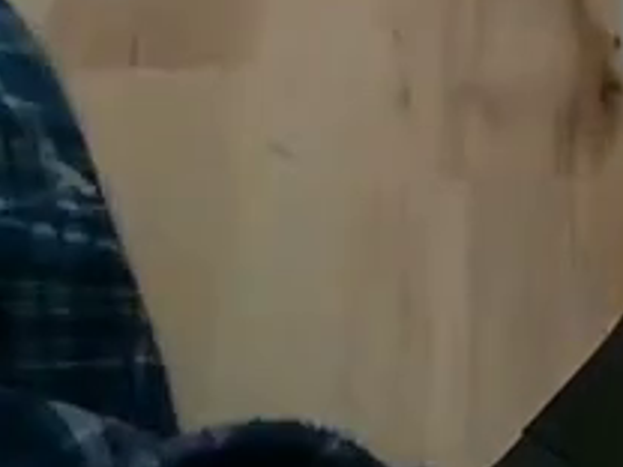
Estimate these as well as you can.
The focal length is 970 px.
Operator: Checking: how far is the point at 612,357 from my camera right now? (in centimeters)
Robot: 8.5 centimeters
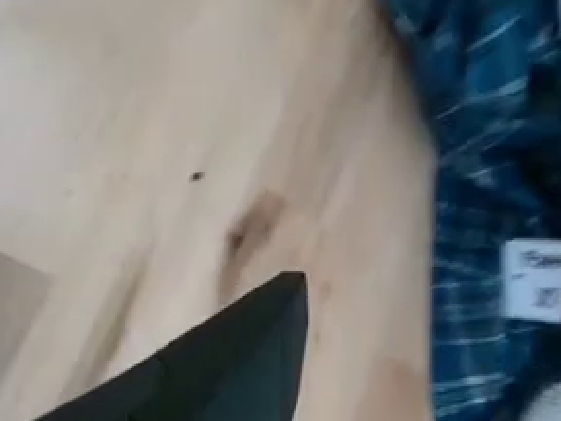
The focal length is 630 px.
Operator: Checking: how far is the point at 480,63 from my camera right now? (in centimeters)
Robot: 22.8 centimeters
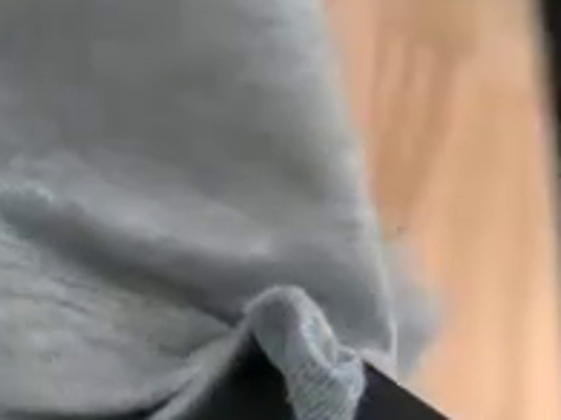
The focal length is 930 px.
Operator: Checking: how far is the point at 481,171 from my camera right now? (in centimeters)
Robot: 21.7 centimeters
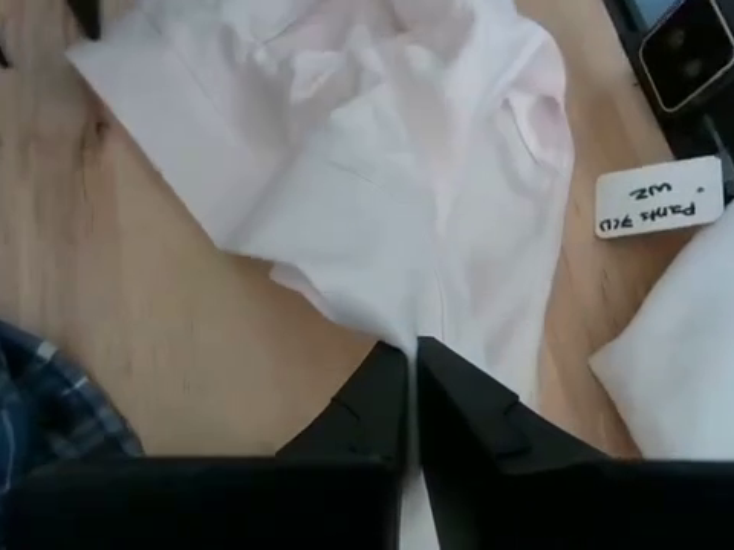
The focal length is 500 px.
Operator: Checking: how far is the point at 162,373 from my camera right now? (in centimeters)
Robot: 19.8 centimeters
